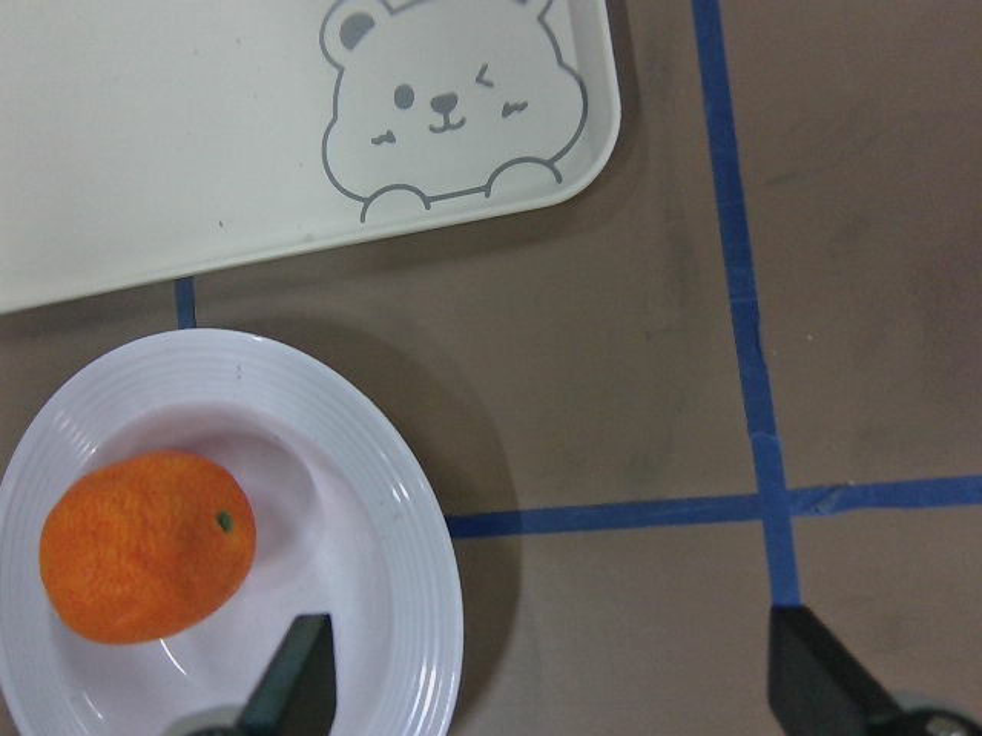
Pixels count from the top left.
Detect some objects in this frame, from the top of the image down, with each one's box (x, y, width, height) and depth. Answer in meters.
white bear tray: [0, 0, 620, 313], 0.333 m
white plate: [0, 330, 463, 406], 0.290 m
orange tangerine: [40, 449, 216, 195], 0.256 m

